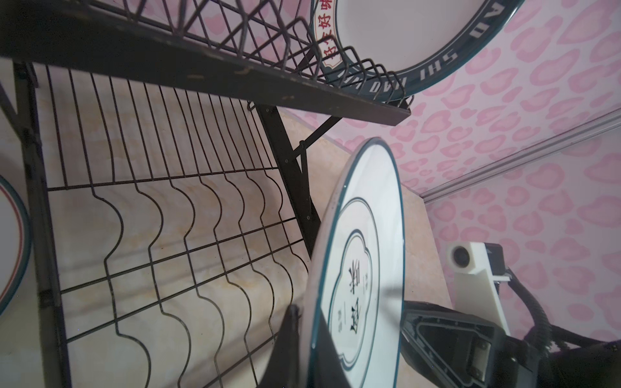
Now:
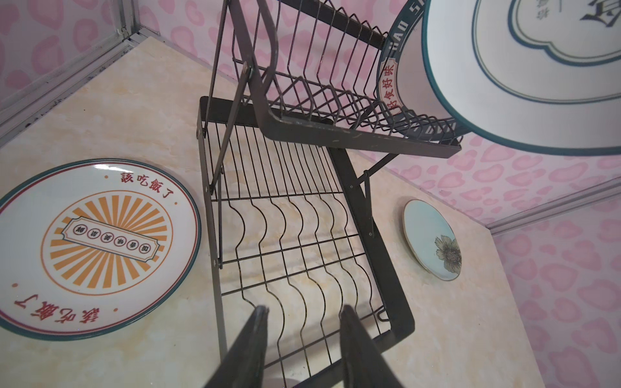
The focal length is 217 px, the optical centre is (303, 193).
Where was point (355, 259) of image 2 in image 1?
[291, 248]
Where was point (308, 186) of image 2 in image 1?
[230, 161]
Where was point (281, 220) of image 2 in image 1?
[190, 208]
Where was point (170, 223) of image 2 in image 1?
out of view
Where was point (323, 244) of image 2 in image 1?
[250, 236]
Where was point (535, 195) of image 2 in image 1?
[462, 165]
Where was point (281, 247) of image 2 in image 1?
[188, 248]
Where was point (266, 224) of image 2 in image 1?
[161, 217]
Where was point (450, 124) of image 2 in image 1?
[400, 79]
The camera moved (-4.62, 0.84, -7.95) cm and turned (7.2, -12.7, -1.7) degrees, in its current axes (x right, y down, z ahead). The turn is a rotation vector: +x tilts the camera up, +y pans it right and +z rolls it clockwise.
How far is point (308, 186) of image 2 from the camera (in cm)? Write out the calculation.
Same point in image 1: (230, 161)
Lens distortion: small
Corrected for the turn = (230, 161) rotated by (-7.2, 12.7, 1.7) degrees = (282, 188)
Disparity in x = 282 − 308 = -26 px
Pixels from centre = 282 − 303 = -21 px
Depth = (focal length × move right − pixels from centre × move ahead) ÷ disparity = (217 × (-4.62) − (-21) × (-7.95)) ÷ (-26) = (-1002.54 − 166.95) ÷ (-26) = -1169.49 ÷ (-26) = 45.0 cm
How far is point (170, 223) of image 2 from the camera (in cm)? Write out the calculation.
Same point in image 1: out of view, so can't triangulate
Depth ≈ 30.6 cm
